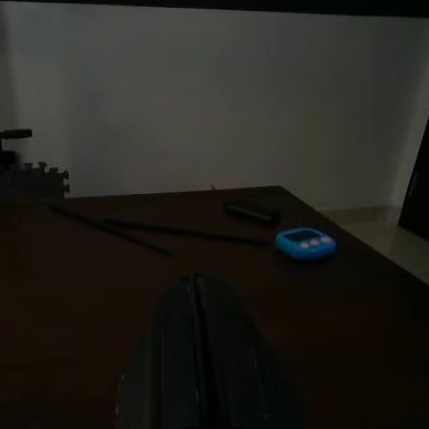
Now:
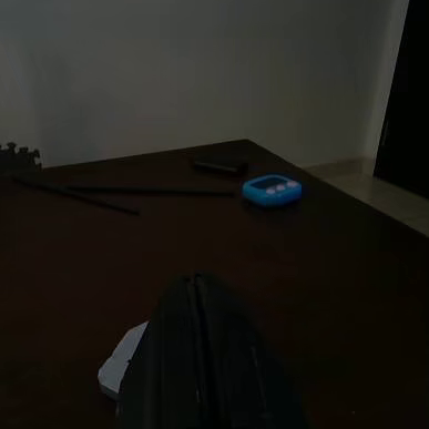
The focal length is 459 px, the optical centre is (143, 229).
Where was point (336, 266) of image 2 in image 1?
[369, 332]
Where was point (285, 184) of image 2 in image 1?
[319, 239]
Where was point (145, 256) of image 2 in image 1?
hidden
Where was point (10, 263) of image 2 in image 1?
[45, 294]
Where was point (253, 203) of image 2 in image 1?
[286, 255]
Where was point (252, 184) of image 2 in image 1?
[285, 235]
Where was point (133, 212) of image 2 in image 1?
[167, 252]
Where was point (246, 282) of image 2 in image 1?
[279, 339]
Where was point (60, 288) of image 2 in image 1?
[94, 326]
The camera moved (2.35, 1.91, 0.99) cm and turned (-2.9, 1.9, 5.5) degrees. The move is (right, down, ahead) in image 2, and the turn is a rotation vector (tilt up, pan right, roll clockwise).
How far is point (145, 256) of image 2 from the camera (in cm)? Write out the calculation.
Match in image 1: hidden, so can't triangulate
Estimated depth ≈ 45.2 cm
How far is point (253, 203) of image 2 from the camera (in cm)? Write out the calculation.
Match in image 1: (286, 255)
Lens distortion: small
With the camera's turn undone = (286, 255) rotated by (2.9, -1.9, -5.5) degrees = (270, 219)
Disparity in x = 270 - 253 = 17 px
Pixels from centre = 270 - 143 = 127 px
Depth = (focal length · move right - pixels from centre · move ahead) / disparity = (459 · 2.35 - 127 · 0.99) / 17 = (1078.65 - 125.73) / 17 = 952.92 / 17 = 56.1 cm
